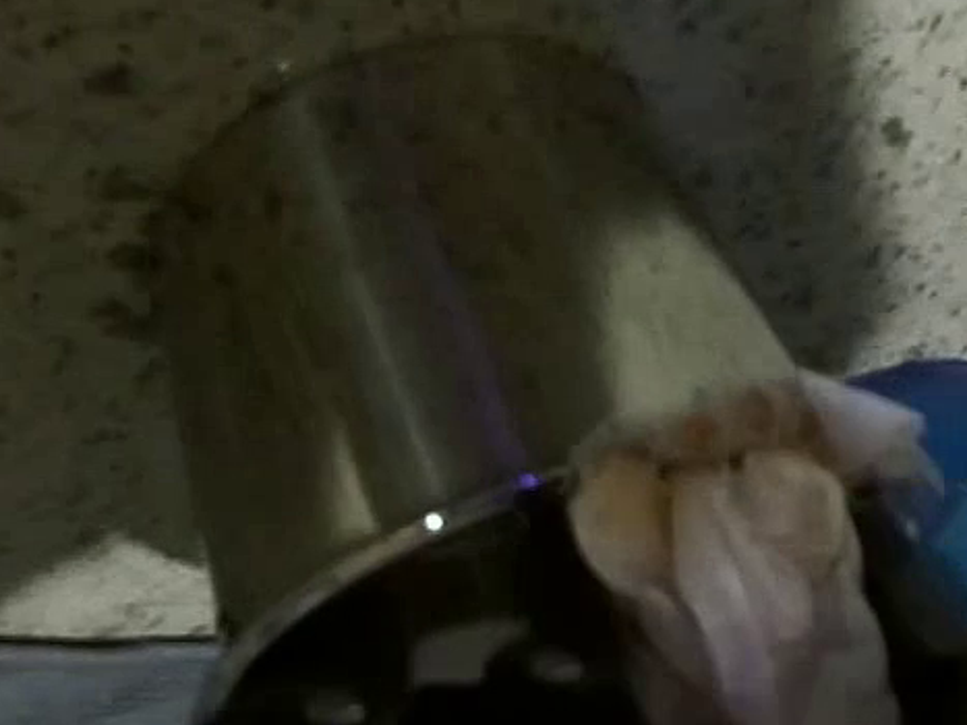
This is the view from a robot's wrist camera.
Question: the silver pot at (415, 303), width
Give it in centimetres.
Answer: 7.6 cm

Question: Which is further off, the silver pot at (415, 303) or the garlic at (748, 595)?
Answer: the silver pot

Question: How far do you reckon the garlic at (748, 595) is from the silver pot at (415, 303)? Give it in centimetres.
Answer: 5.8 cm

